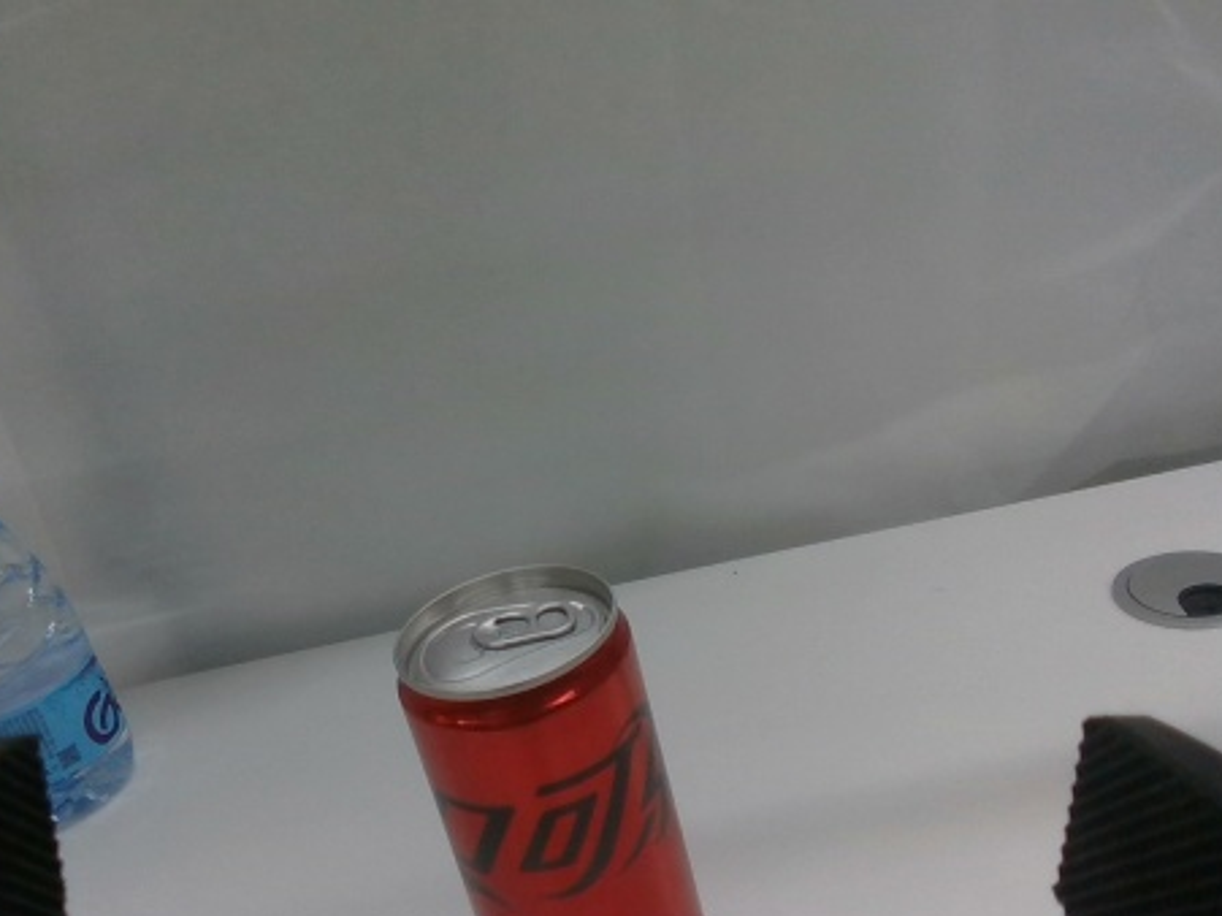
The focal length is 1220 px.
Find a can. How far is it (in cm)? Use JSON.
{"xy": [518, 678], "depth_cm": 26.0}
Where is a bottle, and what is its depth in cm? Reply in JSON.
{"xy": [9, 665], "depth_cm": 50.6}
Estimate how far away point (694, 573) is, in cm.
60.1
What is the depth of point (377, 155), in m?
0.541
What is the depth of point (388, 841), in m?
0.468
